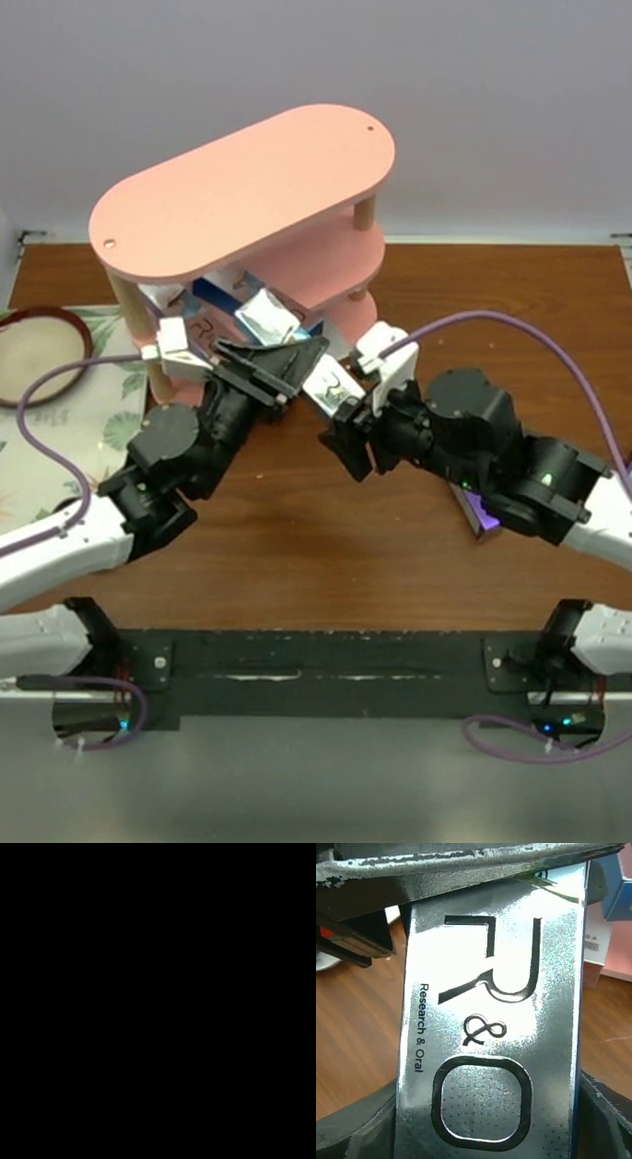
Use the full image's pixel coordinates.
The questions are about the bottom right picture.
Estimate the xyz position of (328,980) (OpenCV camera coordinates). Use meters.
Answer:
(-0.186, -0.025, 0.480)

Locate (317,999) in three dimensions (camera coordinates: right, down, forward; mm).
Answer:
(-197, -2, 471)

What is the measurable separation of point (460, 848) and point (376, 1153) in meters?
0.075

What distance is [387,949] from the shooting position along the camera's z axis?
5.55 inches

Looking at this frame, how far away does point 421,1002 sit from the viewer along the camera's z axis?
0.099m

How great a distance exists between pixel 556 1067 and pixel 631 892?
6.89 inches

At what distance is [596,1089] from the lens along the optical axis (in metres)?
0.108

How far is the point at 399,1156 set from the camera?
3.77 inches

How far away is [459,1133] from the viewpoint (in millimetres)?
92

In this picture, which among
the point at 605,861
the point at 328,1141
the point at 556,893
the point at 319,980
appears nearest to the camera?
the point at 328,1141

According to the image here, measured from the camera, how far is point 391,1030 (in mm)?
444

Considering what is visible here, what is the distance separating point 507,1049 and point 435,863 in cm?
4.8

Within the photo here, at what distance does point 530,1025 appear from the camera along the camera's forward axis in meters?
0.093

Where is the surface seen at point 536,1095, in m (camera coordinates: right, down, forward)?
(0.016, 0.024, 0.091)

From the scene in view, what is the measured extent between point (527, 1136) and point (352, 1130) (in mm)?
42

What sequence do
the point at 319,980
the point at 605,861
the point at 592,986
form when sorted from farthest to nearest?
the point at 319,980 > the point at 592,986 > the point at 605,861

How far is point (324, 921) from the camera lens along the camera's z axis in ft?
0.337

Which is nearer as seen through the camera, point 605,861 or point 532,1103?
point 532,1103

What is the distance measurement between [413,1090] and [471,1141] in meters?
0.021

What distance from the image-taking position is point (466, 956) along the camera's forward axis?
3.88 inches

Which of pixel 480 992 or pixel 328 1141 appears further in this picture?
pixel 480 992

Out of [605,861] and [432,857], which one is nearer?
[432,857]

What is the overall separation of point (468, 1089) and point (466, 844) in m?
0.061
